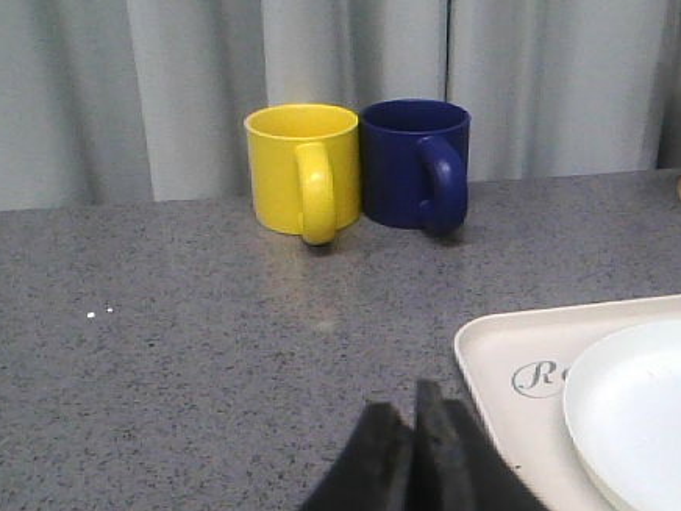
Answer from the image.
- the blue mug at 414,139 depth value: 57 cm.
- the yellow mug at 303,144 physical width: 8 cm.
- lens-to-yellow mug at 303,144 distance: 56 cm.
